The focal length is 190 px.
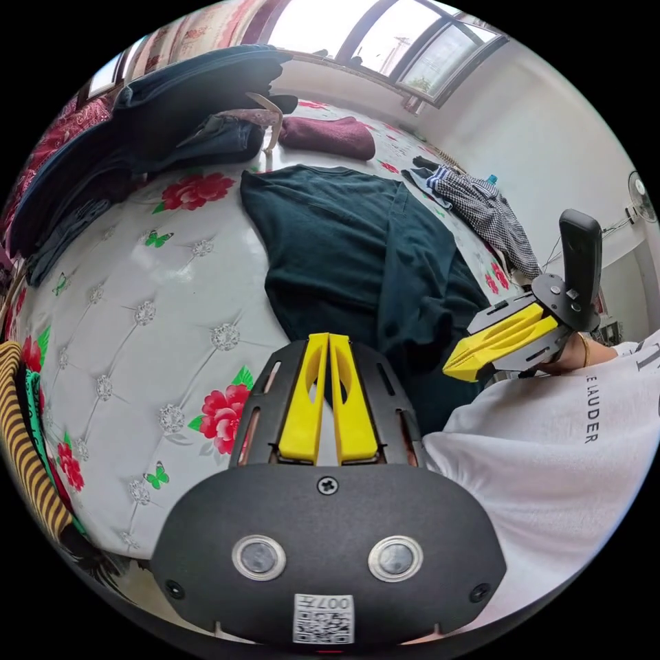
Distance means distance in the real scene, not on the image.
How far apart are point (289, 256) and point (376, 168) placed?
561 mm

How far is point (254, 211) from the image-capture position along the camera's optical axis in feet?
0.869

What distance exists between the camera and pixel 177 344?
192 millimetres

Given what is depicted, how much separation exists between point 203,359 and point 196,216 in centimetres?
25.2

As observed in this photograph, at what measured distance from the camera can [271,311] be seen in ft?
0.801

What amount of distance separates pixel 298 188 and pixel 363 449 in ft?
1.427

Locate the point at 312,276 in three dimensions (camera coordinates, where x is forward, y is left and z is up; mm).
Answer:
(257, 27, 80)

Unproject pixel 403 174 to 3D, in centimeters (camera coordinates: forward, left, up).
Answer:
(55.1, -26.7, 60.2)

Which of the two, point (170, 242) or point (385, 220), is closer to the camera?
point (170, 242)

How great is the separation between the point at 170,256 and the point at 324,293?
0.803 feet

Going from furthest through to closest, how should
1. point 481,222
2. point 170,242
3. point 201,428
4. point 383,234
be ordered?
point 481,222, point 383,234, point 170,242, point 201,428

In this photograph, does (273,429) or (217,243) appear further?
(217,243)

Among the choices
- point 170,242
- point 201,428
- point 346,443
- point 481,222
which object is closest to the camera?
point 346,443

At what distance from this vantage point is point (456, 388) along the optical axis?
30.4 cm

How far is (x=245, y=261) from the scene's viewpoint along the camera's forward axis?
0.252 m

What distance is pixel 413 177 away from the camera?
1.815 ft

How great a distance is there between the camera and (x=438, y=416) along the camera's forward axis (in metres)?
0.276

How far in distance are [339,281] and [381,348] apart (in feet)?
0.371

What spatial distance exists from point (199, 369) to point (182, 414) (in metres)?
0.059

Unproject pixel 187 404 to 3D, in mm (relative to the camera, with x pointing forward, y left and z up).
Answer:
(177, 167, -80)

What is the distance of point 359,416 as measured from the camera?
7.3 cm

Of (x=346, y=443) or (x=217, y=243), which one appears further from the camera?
(x=217, y=243)

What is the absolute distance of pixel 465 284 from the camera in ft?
1.259
